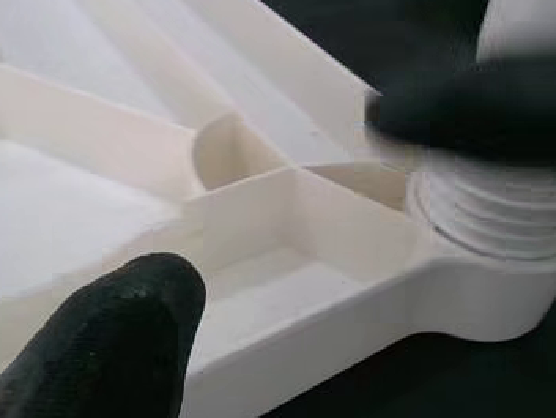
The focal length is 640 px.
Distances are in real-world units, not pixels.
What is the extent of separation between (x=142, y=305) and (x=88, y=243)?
4.64 inches

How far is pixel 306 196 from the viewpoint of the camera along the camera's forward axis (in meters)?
0.18

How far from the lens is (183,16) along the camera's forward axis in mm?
318

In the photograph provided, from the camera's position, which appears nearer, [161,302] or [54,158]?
[161,302]

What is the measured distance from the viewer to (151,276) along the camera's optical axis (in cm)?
9.1

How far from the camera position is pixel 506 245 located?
151mm

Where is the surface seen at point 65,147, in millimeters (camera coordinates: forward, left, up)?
(217, 68, 20)

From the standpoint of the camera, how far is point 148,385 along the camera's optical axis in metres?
0.08

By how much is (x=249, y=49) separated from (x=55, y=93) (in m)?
0.10

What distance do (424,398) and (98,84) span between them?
6.91 inches

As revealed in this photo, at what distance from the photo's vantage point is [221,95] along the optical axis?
8.48 inches

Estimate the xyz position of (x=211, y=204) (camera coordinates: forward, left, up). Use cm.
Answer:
(16.9, 1.7, 0.1)

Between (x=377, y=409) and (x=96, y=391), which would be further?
(x=377, y=409)

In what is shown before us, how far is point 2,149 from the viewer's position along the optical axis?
0.740 ft

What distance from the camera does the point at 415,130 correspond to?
5.30 inches

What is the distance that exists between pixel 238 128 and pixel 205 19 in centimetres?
13.7

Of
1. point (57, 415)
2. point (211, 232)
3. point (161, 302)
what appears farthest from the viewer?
point (211, 232)

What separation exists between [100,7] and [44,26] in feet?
0.09

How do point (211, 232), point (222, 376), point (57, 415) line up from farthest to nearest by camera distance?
1. point (211, 232)
2. point (222, 376)
3. point (57, 415)

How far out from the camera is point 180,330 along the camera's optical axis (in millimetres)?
92

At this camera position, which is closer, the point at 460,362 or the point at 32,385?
the point at 32,385

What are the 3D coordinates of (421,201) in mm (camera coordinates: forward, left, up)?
(164, -37, 2)

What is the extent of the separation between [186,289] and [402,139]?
0.07 metres
